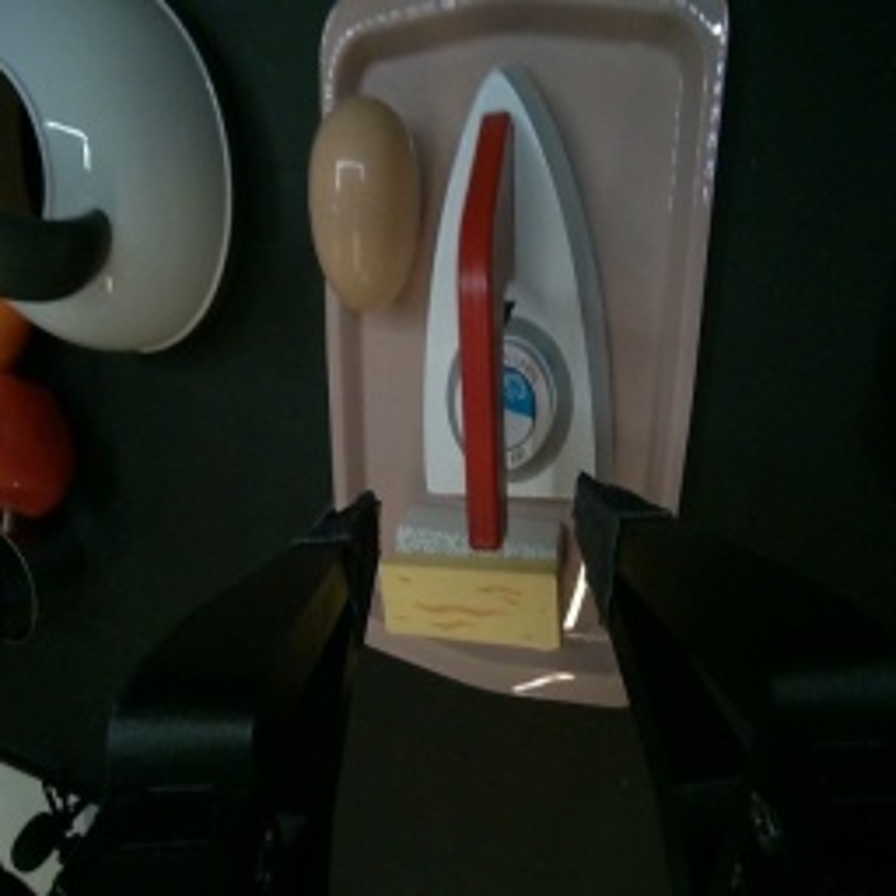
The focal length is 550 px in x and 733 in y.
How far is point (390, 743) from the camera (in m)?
0.299
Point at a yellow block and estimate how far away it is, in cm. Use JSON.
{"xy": [477, 600], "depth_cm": 22.2}
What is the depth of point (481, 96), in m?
0.191
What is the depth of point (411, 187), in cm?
20.4
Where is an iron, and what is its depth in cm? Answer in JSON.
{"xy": [491, 334], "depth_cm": 15.2}
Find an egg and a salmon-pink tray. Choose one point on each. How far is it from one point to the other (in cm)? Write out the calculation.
Egg: at (365, 194), depth ~ 19.5 cm
Salmon-pink tray: at (666, 211), depth ~ 20.1 cm
Gap across the image ~ 11.0 cm
Depth gap = 20.1 - 19.5 = 0.6 cm
Straight-line distance = sqrt(gap across the image**2 + depth gap**2) = sqrt(11.0**2 + 0.6**2) = 11.0 cm
